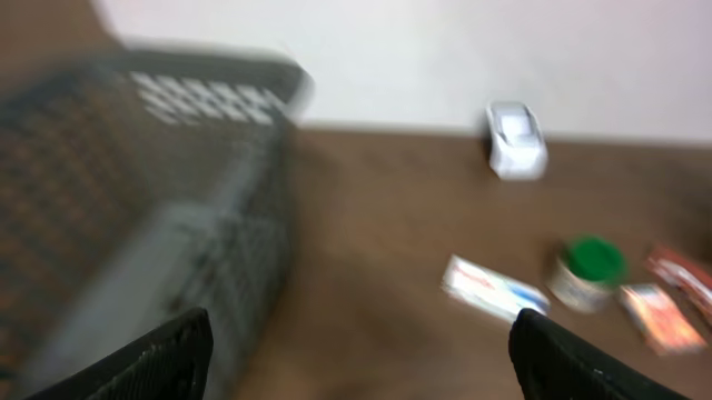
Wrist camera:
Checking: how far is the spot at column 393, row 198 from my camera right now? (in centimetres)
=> The depth of the spot at column 393, row 198 is 64.7 centimetres.
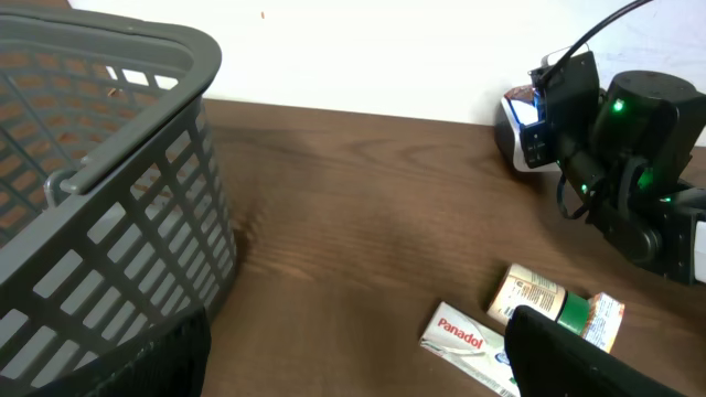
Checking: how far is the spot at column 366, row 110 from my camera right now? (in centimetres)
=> The depth of the spot at column 366, row 110 is 66.1 centimetres.
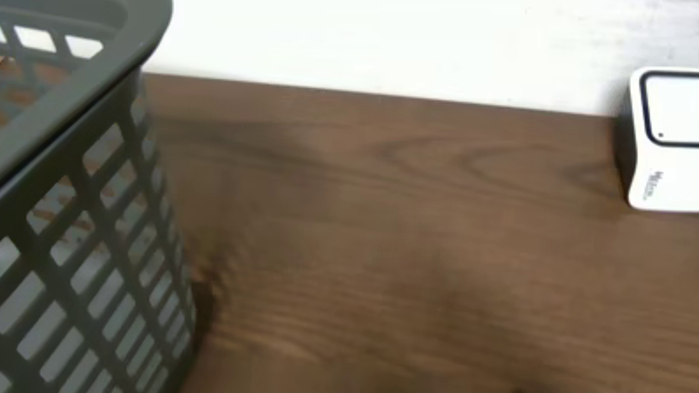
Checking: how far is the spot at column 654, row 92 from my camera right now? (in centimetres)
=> The depth of the spot at column 654, row 92 is 51.5 centimetres.
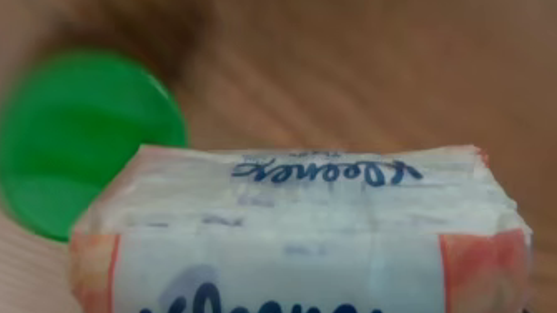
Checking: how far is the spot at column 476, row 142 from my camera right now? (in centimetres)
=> The depth of the spot at column 476, row 142 is 35.6 centimetres.
